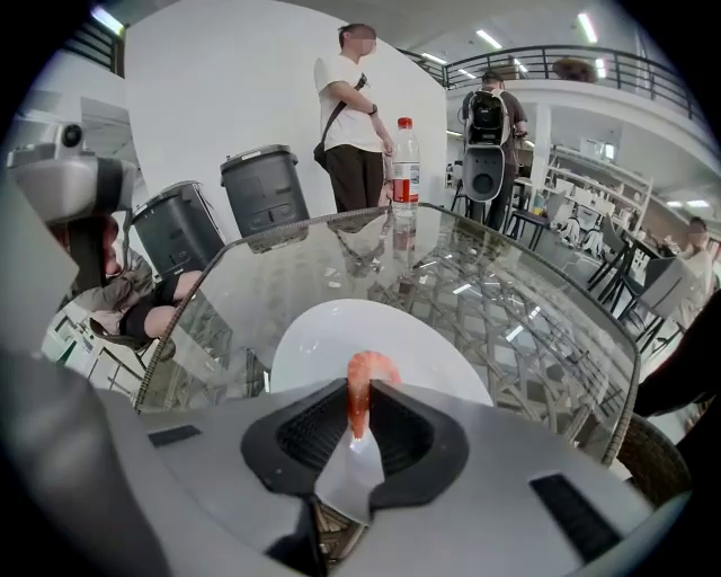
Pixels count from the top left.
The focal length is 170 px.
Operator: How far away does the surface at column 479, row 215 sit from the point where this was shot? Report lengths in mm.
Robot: 1232mm
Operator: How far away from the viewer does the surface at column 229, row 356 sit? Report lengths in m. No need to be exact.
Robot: 0.15m
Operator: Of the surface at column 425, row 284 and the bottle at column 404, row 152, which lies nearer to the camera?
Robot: the surface at column 425, row 284
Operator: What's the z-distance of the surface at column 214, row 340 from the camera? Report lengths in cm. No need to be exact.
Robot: 16cm
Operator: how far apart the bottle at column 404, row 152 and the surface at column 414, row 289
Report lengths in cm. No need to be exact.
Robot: 29cm
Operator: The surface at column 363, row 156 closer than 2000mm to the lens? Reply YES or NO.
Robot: YES
